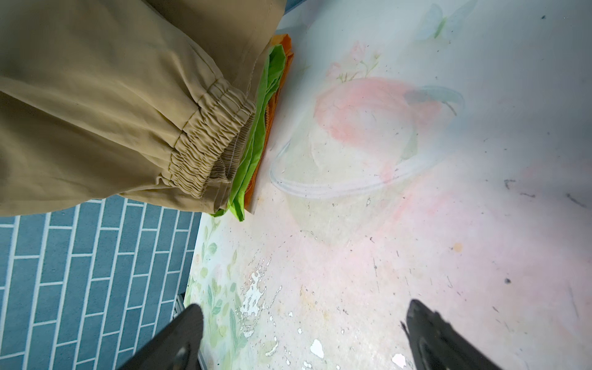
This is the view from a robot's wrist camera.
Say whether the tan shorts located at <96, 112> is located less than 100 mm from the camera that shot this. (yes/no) no
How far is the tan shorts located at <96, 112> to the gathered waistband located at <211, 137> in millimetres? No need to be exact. 101 mm
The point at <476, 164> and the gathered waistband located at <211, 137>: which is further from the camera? the gathered waistband located at <211, 137>
